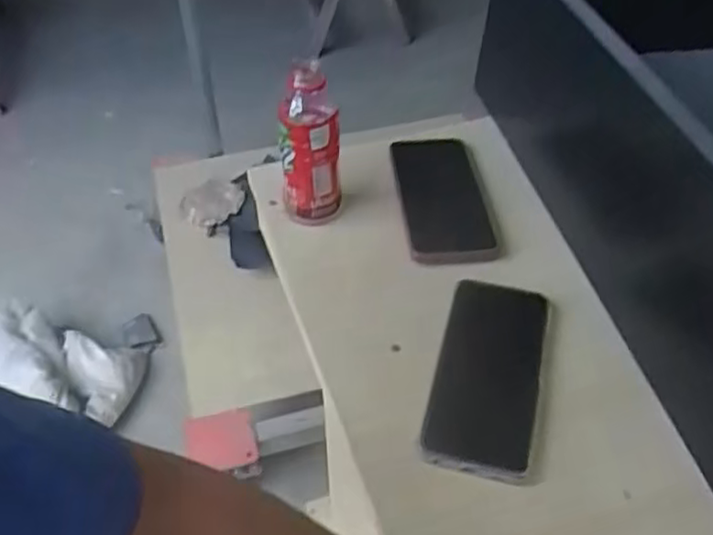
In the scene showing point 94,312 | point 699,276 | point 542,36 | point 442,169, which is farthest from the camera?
point 94,312

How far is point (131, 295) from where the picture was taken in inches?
64.11

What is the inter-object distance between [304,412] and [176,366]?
18.05 inches

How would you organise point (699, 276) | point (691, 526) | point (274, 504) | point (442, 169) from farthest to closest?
point (442, 169) > point (699, 276) > point (691, 526) > point (274, 504)

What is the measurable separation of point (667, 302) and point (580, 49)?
40.6cm

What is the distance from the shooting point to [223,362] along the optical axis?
150.0 centimetres

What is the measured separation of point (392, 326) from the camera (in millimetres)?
542

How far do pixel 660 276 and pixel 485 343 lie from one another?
0.25 m

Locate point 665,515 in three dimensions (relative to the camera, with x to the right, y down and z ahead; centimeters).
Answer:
(20.0, 16.0, 44.5)

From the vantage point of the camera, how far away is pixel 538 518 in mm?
441

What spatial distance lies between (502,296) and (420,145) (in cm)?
22.9

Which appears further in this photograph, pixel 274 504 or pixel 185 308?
pixel 185 308

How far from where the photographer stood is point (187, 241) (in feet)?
4.96

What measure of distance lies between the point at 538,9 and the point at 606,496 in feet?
2.01

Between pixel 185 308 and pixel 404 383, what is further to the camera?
pixel 185 308

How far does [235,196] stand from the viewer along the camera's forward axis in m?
1.54

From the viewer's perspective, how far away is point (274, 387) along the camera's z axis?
1.45 meters

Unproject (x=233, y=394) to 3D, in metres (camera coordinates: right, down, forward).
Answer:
(-0.270, 0.278, 1.505)

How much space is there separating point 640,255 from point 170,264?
110.7 centimetres

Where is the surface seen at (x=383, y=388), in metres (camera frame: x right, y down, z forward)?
(0.020, 0.089, 0.506)

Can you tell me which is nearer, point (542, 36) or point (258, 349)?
point (542, 36)

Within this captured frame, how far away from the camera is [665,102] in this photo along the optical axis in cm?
49.5

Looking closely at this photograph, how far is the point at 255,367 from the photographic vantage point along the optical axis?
145.3cm
